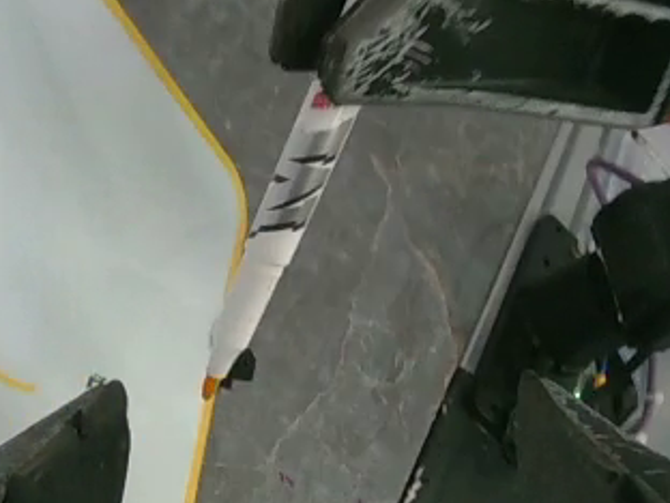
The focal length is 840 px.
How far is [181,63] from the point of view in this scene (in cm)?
48.6

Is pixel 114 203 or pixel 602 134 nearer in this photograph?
pixel 114 203

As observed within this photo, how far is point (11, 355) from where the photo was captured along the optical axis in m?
0.257

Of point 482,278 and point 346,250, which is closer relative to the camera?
point 346,250

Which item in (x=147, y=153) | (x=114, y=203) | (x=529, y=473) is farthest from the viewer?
(x=147, y=153)

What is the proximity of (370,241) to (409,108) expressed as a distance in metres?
0.131

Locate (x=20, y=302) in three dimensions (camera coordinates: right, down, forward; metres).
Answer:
(-0.099, 0.016, 0.264)

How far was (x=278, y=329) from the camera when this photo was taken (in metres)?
0.441

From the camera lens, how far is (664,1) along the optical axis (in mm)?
174

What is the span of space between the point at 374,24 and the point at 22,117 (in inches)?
6.76

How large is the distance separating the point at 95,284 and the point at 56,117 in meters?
0.060

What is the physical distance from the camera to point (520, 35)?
6.59 inches

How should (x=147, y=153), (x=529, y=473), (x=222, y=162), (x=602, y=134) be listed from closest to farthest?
(x=529, y=473), (x=147, y=153), (x=222, y=162), (x=602, y=134)

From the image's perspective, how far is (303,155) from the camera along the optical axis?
0.159 metres

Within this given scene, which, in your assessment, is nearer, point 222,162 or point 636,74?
point 636,74

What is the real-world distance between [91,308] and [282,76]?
0.275m

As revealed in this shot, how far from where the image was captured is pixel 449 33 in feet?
0.513

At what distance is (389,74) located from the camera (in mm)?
153

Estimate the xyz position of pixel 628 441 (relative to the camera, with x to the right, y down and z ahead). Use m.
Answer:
(0.040, 0.026, 0.113)

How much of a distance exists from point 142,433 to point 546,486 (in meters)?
0.217

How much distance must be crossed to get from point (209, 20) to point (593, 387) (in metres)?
0.345

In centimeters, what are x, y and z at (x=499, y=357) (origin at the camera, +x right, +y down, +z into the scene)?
(10.2, 6.6, 52.1)

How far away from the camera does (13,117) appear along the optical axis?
27.3 cm
